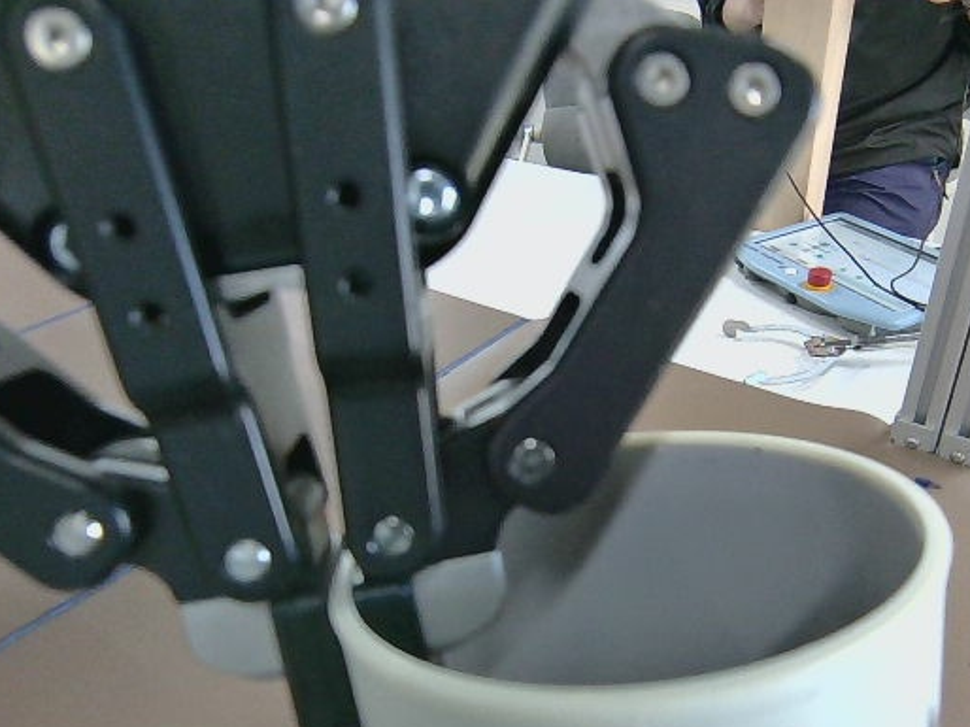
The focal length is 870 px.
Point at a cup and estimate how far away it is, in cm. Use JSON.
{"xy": [689, 714], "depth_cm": 8.8}
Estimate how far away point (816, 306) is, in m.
1.048
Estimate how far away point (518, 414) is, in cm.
11.2
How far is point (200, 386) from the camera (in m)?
0.103
